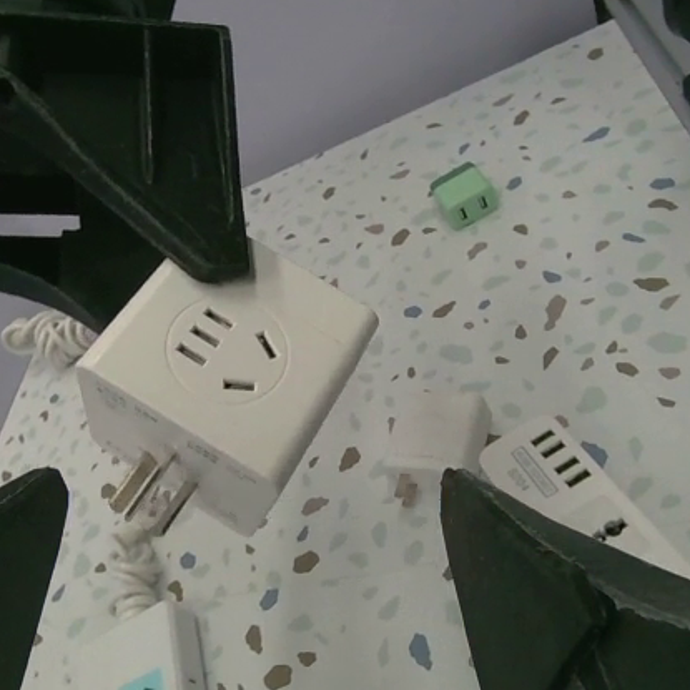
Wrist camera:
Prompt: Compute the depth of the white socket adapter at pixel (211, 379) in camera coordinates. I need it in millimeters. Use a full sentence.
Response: Relative to the camera, the white socket adapter at pixel (211, 379) sits at a depth of 160 mm.

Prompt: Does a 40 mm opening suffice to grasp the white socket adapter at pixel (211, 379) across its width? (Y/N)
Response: N

